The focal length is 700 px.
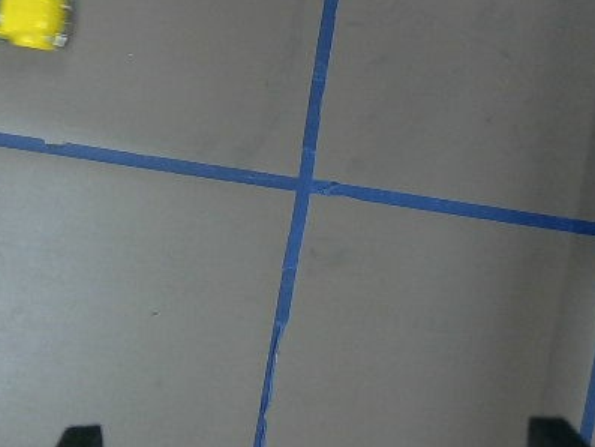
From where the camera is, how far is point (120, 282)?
0.51 metres

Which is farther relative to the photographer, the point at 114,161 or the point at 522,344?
the point at 522,344

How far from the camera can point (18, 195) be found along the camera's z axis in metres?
0.50

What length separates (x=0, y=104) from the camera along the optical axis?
0.49 m

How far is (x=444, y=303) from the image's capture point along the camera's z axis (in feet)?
1.72

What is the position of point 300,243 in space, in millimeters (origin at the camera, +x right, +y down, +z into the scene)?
(2, 15, 514)

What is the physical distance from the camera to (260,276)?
51.5cm

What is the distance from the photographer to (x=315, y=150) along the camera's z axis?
50.6 centimetres

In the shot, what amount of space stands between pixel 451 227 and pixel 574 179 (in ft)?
0.31

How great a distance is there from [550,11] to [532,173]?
0.383 feet

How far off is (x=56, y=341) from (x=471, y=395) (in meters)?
0.31

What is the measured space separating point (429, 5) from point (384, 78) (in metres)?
0.06

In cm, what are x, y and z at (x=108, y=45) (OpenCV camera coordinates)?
(-13.6, -12.8, 48.9)

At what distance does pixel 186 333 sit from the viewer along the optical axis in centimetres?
51.7

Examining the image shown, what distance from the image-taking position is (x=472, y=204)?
1.697 ft

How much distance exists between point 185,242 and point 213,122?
0.09m

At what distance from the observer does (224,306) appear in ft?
1.69

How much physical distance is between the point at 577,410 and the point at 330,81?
30.6cm

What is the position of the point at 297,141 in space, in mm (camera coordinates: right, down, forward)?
(0, -59, 504)
